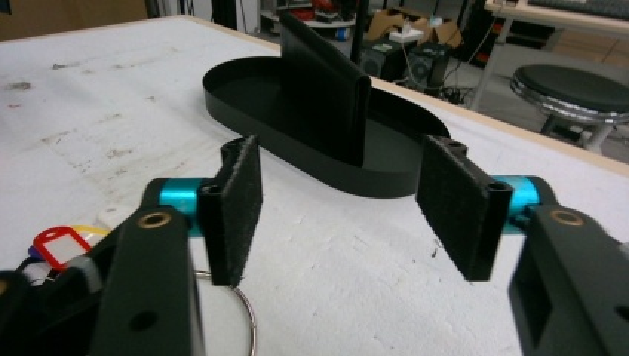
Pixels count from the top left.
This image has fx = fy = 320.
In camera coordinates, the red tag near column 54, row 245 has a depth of 20.2 centimeters.
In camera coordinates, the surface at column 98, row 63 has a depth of 46.2 centimeters.
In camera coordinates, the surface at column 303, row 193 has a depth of 27.4 centimeters.
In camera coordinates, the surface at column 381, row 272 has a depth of 21.9 centimeters.
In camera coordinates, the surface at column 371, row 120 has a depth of 38.1 centimeters.
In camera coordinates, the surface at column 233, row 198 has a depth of 8.5 centimeters.
